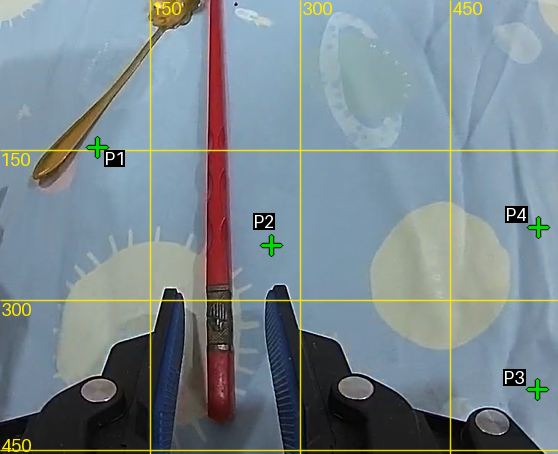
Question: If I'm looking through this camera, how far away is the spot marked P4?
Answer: Approx. 13.9 cm

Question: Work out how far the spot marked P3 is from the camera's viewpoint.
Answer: Approx. 11.7 cm

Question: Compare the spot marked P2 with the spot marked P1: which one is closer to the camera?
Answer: The spot marked P2

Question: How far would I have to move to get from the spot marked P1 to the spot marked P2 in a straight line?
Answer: Approx. 8.1 cm

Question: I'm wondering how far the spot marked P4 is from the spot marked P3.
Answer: Approx. 5.4 cm

